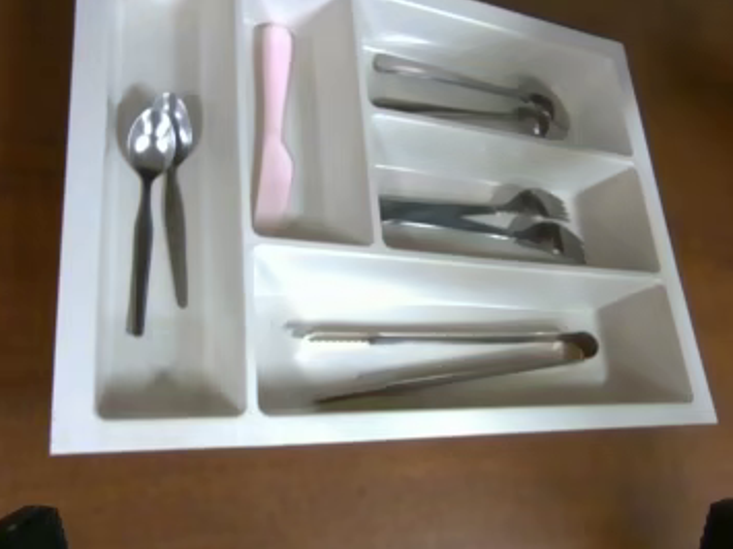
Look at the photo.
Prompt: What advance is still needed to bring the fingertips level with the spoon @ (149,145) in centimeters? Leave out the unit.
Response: 32.6

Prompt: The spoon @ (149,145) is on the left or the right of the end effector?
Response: left

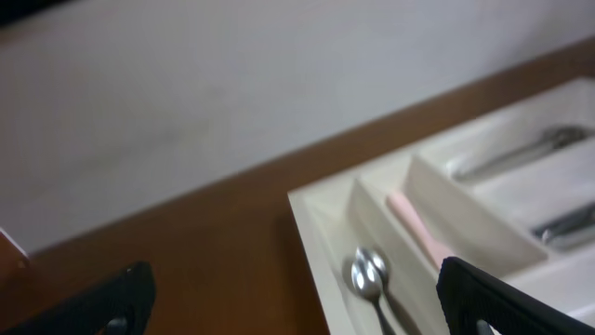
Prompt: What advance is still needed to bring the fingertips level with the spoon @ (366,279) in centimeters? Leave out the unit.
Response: 14.2

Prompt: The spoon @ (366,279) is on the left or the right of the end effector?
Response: right

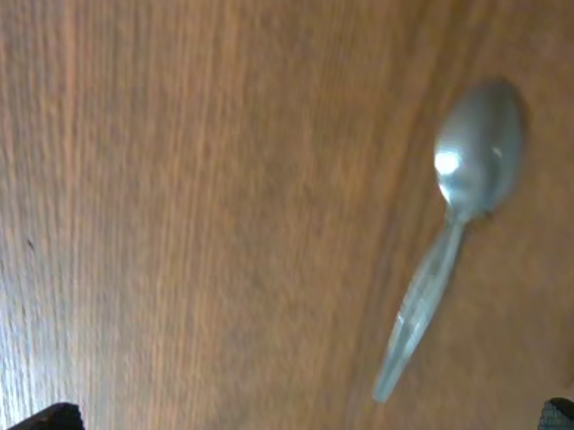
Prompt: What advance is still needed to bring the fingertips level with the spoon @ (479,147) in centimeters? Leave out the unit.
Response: 9.8

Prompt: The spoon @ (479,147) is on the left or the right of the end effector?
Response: right

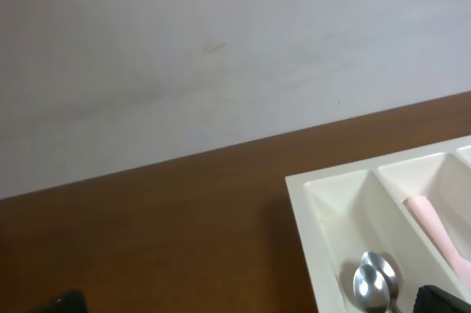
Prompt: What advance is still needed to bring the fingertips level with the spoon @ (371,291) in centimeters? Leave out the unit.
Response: 13.6

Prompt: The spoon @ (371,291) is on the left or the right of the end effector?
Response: right

